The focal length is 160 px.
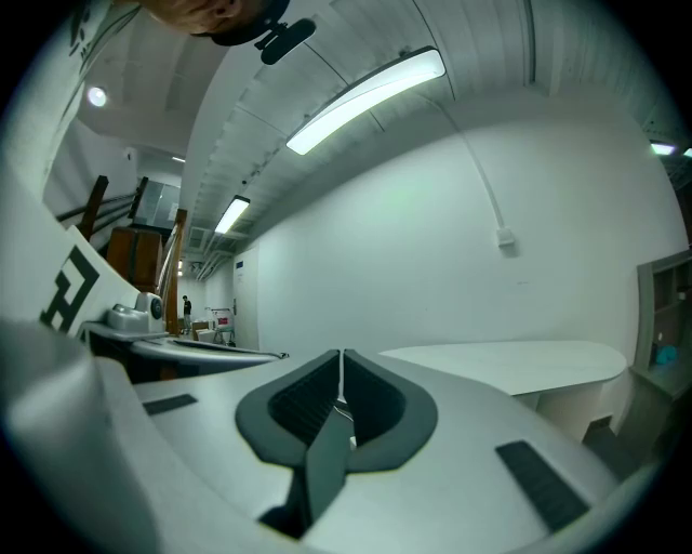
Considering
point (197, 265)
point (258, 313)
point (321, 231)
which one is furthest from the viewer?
point (197, 265)

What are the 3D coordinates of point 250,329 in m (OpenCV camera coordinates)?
(-1.707, 1.014, 2.609)

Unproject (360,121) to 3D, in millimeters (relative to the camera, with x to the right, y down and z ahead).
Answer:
(135, -1363, 1160)

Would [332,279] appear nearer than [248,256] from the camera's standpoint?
Yes

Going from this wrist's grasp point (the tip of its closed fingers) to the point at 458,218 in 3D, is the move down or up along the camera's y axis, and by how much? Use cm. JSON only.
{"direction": "up", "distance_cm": 39.6}

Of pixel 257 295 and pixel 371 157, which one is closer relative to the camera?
pixel 371 157

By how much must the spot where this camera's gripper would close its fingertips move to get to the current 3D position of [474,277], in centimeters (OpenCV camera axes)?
(75.2, -2.6, 70.0)

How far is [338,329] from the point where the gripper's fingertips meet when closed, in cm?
135.9

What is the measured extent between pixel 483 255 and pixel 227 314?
15.619ft

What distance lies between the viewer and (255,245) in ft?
8.988

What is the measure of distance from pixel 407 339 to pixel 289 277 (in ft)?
4.860

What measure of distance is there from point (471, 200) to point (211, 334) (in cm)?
586.3

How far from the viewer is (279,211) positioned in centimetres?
227.5

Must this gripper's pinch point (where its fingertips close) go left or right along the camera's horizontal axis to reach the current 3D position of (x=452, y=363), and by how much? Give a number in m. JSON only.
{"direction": "right", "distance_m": 0.493}

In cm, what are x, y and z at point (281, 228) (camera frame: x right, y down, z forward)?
(-89.7, -62.0, 217.2)

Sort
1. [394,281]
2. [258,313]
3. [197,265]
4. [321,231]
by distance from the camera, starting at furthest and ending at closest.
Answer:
1. [197,265]
2. [258,313]
3. [321,231]
4. [394,281]

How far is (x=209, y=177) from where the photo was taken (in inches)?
60.58

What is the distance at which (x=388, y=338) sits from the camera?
110.5cm

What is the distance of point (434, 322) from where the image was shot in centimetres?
92.8

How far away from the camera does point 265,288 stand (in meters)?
2.330

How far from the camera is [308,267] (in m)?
1.708

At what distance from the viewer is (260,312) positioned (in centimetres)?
241.1

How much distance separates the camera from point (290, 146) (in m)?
1.039

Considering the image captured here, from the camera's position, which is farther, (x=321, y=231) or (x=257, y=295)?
(x=257, y=295)

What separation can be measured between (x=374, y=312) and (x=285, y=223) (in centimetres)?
168.1

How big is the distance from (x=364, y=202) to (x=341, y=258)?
521 millimetres

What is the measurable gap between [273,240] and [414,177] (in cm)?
202.9
